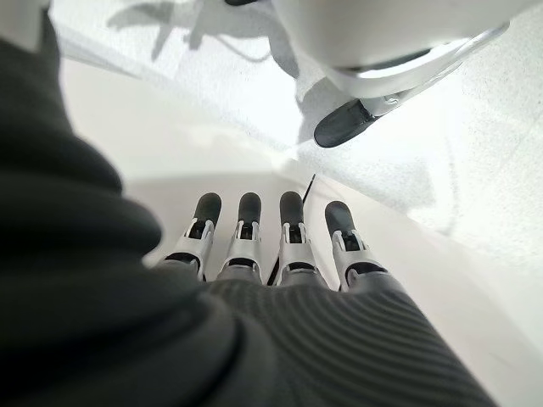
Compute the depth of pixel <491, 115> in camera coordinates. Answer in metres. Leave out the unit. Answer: 0.434
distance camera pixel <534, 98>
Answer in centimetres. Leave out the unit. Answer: 40.9
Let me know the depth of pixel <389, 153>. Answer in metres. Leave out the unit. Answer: 0.488
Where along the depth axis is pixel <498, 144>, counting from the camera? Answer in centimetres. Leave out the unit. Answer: 44.0
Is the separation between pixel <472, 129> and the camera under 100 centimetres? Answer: yes
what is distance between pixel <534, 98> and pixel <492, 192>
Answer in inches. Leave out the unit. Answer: 6.7
